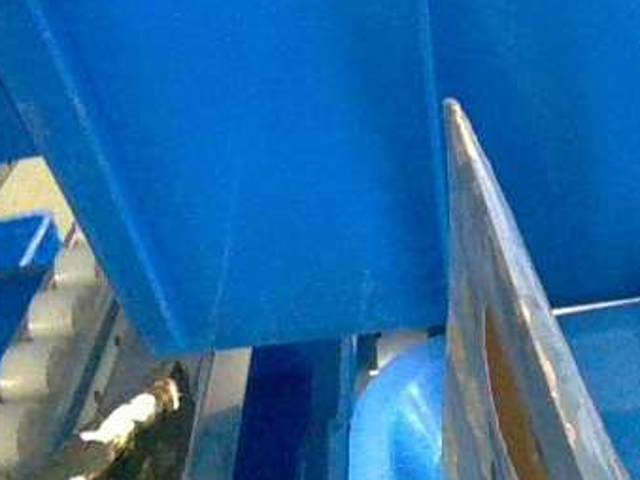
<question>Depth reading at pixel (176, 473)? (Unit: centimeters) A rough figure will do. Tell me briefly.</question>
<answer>Roughly 10 cm from the viewpoint.</answer>
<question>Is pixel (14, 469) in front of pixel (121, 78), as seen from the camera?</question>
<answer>no</answer>
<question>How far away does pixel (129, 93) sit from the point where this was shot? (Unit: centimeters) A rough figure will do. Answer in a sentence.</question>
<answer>The depth is 23 cm.</answer>
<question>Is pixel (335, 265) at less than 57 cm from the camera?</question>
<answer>yes</answer>
